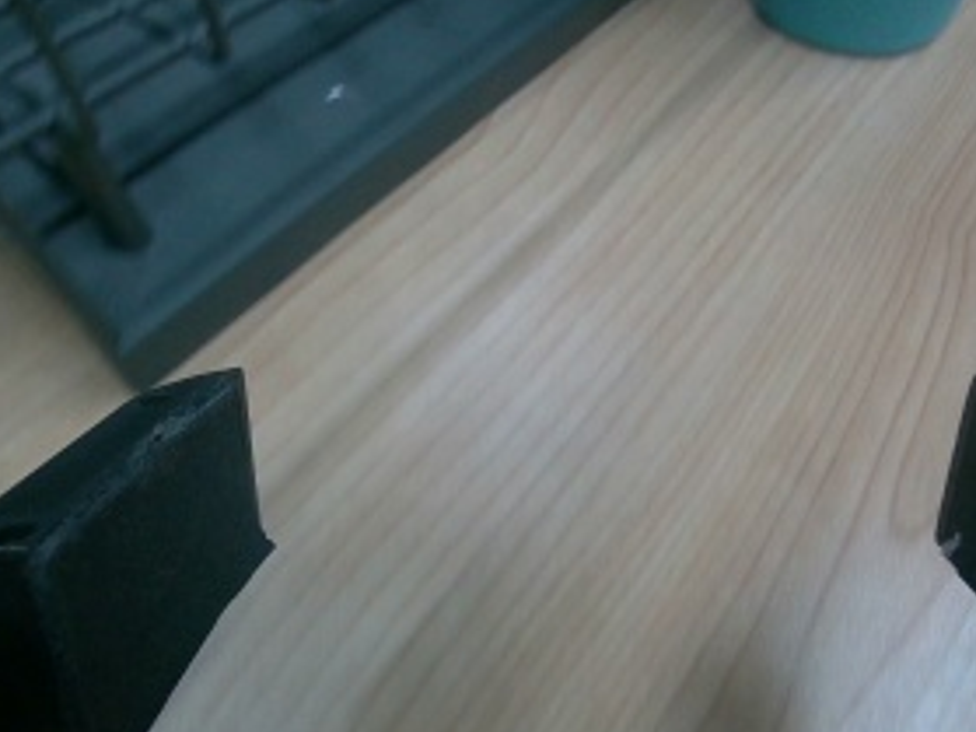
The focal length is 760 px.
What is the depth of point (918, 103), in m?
0.20
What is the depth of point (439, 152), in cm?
19.0
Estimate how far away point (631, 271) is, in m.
0.17
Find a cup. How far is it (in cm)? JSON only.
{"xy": [858, 5], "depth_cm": 20.3}
